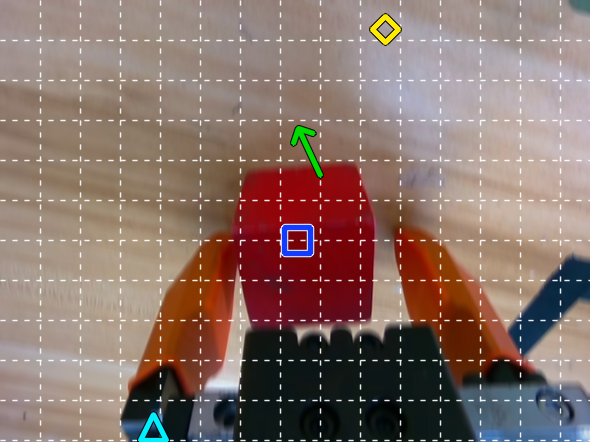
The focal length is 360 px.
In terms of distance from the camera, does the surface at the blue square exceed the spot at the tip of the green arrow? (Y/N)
N
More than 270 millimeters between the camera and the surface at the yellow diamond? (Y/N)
N
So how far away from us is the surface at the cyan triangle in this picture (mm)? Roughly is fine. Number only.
76
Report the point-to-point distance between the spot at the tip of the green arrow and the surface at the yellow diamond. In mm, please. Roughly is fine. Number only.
40
